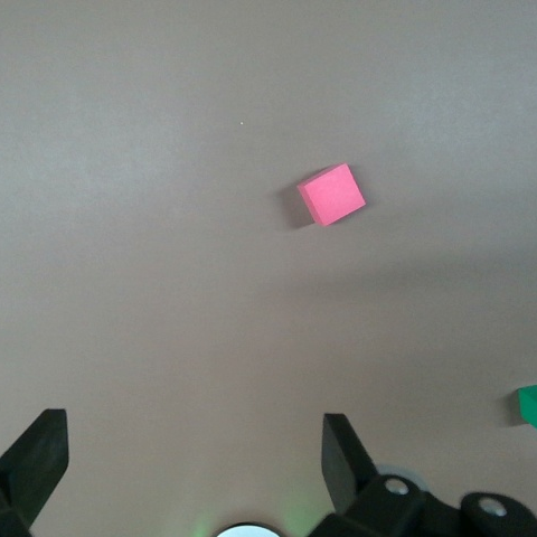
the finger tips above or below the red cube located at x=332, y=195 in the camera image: below
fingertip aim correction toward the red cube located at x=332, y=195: right by 14.9 centimetres, up by 12.7 centimetres
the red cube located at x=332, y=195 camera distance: 54.9 centimetres
